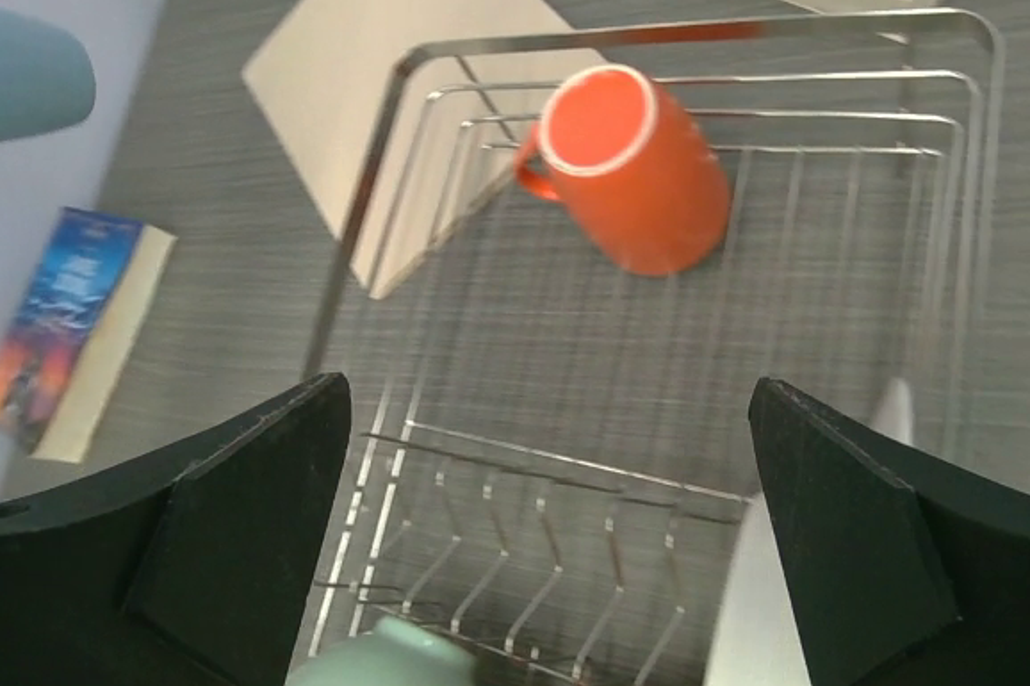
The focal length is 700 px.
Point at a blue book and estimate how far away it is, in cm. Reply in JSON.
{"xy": [50, 380], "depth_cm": 58.5}
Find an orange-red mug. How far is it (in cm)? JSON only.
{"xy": [633, 170], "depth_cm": 30.9}
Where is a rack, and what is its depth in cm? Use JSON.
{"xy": [549, 487], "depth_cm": 41.2}
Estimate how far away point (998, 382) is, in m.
0.334
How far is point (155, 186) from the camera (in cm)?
65.5
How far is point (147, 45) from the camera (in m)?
0.744
